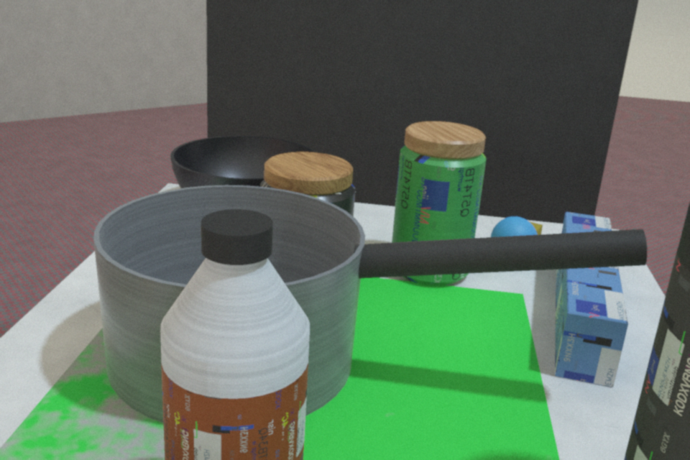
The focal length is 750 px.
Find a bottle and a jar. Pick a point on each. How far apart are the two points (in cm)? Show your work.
Bottle: pixel (235, 351), depth ≈ 30.4 cm
Jar: pixel (438, 187), depth ≈ 59.8 cm
Difference in the image plane ≈ 14.6 cm
Depth difference = 59.8 - 30.4 = 29.4 cm
Straight-line distance = √(difference in the image plane² + depth difference²) = √(14.6² + 29.4²) = 32.8 cm
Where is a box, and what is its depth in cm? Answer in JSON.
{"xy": [589, 315], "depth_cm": 49.7}
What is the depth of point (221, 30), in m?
0.951
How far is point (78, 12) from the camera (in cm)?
335.9
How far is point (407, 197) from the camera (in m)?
0.616
